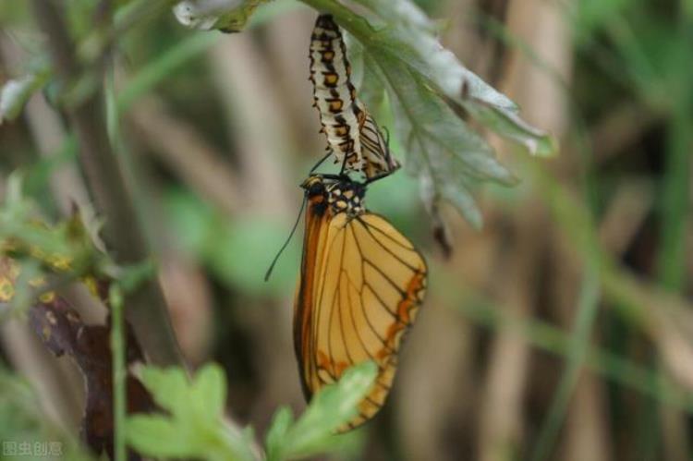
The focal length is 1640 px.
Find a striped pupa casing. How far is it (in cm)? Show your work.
Location: (345, 105)
Edges: (315, 22), (370, 177)
Span in the image = √((370 - 315)² + (177 - 22)²) = 164 px
True span ≈ 2.0 cm
Distance from the camera = focal length · true span / span in the image = 1640 · 2.0 / 164 = 20.0 cm
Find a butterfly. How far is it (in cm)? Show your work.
Location: (353, 291)
Edges: (346, 176), (357, 424)
Span in the image = √((357 - 346)² + (424 - 176)²) = 248 px
True span ≈ 3.6 cm
Distance from the camera = focal length · true span / span in the image = 1640 · 3.6 / 248 = 23.8 cm
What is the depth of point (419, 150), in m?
0.203
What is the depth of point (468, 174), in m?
0.206
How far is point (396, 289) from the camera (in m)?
0.238
